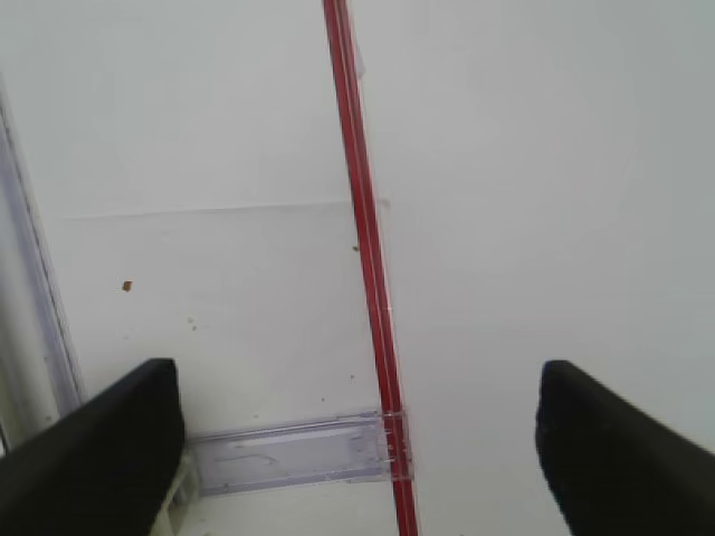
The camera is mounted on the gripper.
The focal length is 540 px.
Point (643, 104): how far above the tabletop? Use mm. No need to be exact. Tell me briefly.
Point (643, 104) is 0 mm above the tabletop.
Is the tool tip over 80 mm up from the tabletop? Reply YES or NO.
YES
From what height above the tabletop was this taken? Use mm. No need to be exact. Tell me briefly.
The lens's height over the tabletop is 264 mm.
